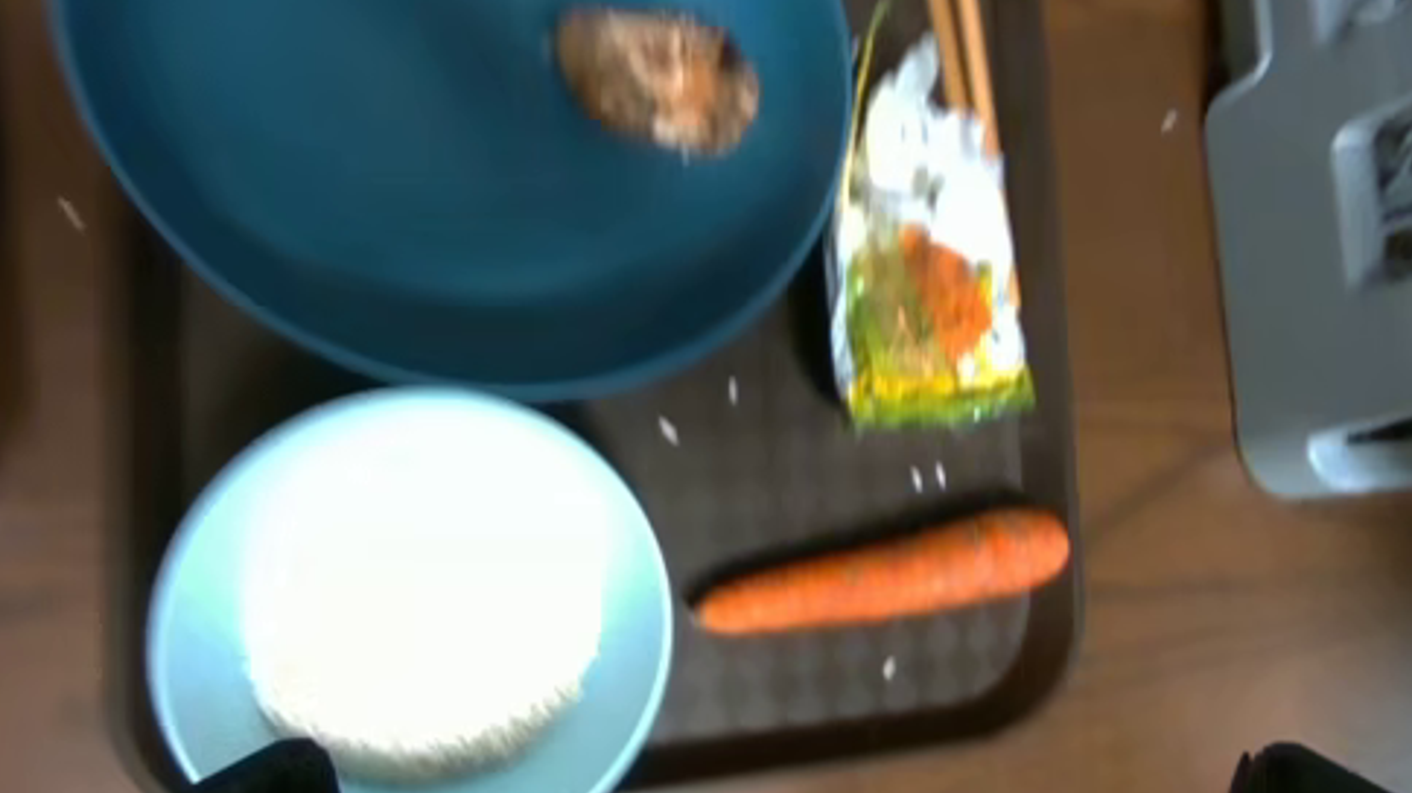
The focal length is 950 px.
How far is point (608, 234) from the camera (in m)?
0.294
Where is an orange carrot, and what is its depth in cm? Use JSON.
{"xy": [972, 561], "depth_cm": 31.5}
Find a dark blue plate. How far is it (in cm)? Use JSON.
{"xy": [357, 150], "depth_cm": 27.1}
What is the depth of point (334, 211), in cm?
26.7
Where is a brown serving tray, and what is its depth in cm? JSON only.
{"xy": [771, 485], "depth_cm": 31.7}
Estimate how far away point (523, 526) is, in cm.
27.5
